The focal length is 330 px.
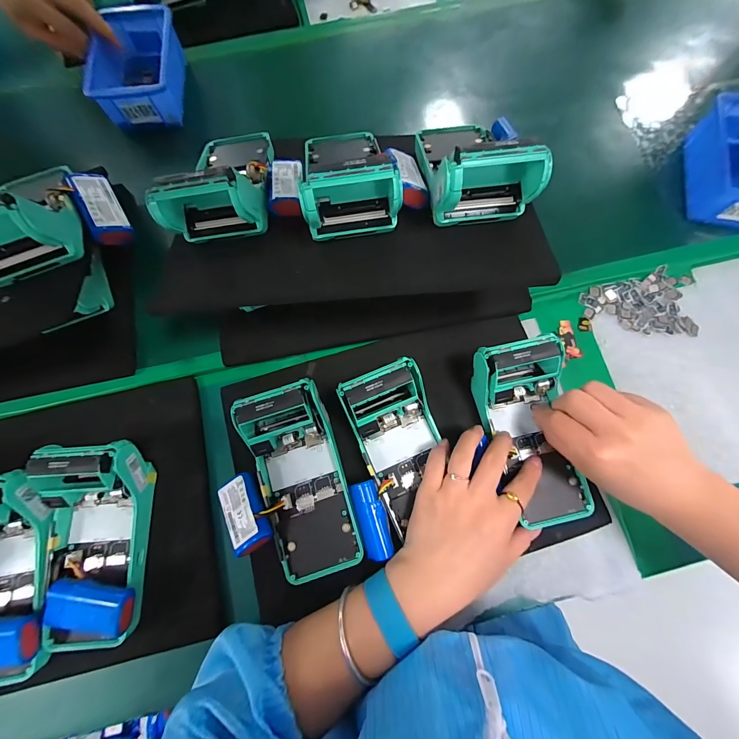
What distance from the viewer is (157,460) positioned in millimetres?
338

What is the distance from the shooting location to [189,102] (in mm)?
466

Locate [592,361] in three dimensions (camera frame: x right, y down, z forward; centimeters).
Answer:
(25.1, -0.9, 37.1)

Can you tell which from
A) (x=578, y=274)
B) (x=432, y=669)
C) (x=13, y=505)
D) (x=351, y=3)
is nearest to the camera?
(x=432, y=669)

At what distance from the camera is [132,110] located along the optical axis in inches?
16.34

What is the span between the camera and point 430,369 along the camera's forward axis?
1.179 feet

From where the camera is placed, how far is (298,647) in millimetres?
250

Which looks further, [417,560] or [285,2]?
[285,2]

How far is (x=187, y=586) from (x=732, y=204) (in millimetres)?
699

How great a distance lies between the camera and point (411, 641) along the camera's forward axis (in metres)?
0.239

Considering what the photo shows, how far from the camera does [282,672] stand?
0.237m

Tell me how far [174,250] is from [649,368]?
524 mm

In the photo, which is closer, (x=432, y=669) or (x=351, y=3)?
(x=432, y=669)

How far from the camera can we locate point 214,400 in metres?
0.365

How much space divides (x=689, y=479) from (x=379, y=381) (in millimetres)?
244

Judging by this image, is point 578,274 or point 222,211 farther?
point 578,274

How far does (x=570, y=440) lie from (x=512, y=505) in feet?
0.233

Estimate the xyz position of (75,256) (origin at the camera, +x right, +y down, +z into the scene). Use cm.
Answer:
(-26.1, -10.0, 29.2)

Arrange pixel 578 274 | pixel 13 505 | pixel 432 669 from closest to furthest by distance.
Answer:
1. pixel 432 669
2. pixel 13 505
3. pixel 578 274

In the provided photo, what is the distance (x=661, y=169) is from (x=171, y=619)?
75.4 centimetres

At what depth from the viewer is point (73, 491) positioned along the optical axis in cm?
29.3

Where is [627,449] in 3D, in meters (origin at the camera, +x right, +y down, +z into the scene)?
(0.194, 0.060, 0.248)

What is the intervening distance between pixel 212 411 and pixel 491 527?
11.79 inches
